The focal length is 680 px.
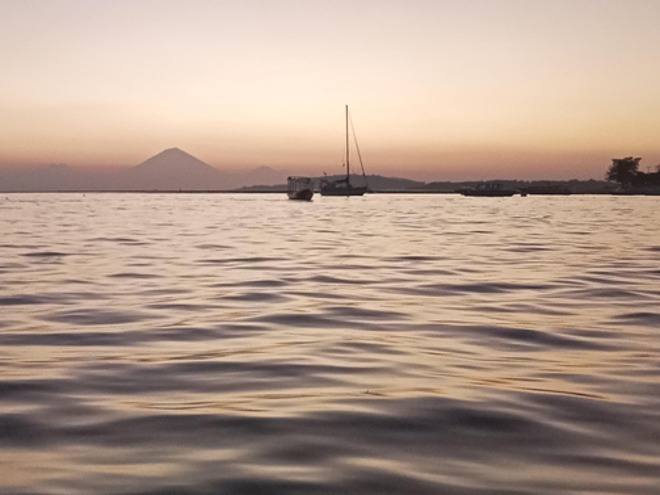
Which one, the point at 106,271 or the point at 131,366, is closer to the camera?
the point at 131,366

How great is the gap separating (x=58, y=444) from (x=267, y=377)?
2523 mm

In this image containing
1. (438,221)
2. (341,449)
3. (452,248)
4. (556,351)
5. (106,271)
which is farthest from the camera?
(438,221)

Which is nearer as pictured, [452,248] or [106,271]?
[106,271]

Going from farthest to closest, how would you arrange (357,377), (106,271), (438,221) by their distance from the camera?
1. (438,221)
2. (106,271)
3. (357,377)

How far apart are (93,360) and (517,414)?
444 centimetres

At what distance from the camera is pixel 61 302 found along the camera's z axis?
11.6 m

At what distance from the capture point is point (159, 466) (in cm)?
425

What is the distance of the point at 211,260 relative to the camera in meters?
20.0

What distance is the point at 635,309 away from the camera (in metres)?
11.9

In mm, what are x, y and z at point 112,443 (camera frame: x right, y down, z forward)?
(-1529, 1374, 4680)

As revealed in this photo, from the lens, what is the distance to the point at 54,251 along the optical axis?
22513mm

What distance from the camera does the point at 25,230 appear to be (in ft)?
119

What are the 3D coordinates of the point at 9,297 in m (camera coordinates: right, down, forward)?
(-5.98, 0.94, 12.20)

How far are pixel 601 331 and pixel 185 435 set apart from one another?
22.3 feet

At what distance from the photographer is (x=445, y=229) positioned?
41.2m

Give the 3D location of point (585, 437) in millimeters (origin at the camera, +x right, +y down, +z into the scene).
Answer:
(1830, 1369, 5152)

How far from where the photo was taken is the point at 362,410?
5.70m

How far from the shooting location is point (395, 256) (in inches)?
876

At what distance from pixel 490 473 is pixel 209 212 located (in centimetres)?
7558

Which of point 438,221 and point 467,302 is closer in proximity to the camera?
point 467,302

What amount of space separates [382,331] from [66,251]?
644 inches

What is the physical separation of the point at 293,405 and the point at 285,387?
2.01 ft
